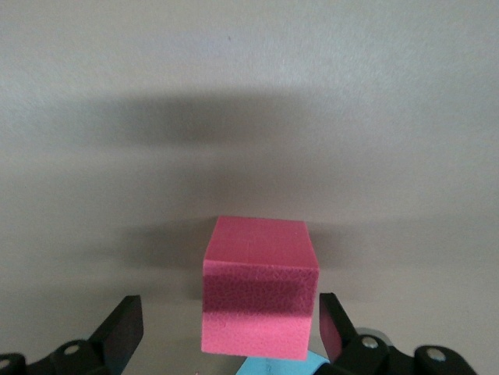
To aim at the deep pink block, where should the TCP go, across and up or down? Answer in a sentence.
You point straight at the deep pink block after moving 1.5 cm right and 2.1 cm up.
